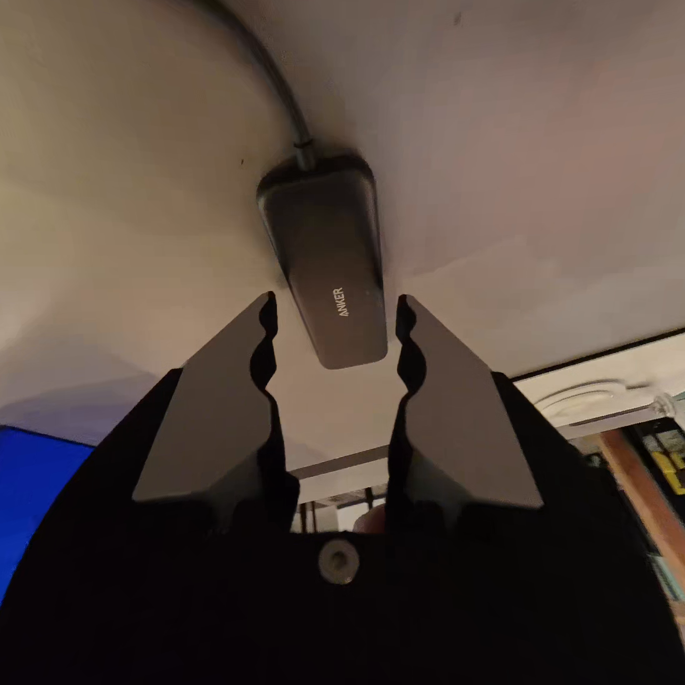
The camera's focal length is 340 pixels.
### What's the 3D distance the surface at (212, 451) to the surface at (393, 218)? Use a full sentence.
Taking depth into account, the surface at (212, 451) and the surface at (393, 218) are 10.5 centimeters apart.

### What's the 3D distance the surface at (301, 555) to the surface at (554, 144)? Use a full sentence.
Taking depth into account, the surface at (301, 555) and the surface at (554, 144) are 14.3 centimeters apart.

### What's the 3D distance the surface at (208, 362) to the surface at (505, 533)? Use a full sentence.
Taking depth into account, the surface at (208, 362) and the surface at (505, 533) are 7.9 centimeters apart.

### Pick the farther one: the surface at (208, 362) or the surface at (386, 365). Use a full sentence.
Of the surface at (208, 362) and the surface at (386, 365), the more distant from the viewpoint is the surface at (386, 365).

### Farther one, the surface at (393, 218) or the surface at (301, 555)? Use a full sentence.
Comparing how far the surface at (393, 218) and the surface at (301, 555) are from the camera, the farther is the surface at (393, 218).

### Tell me which of the surface at (554, 144) and the surface at (505, 533) is more distant from the lens. Use a full sentence.
Depth comparison of the surface at (554, 144) and the surface at (505, 533): the farther is the surface at (554, 144).

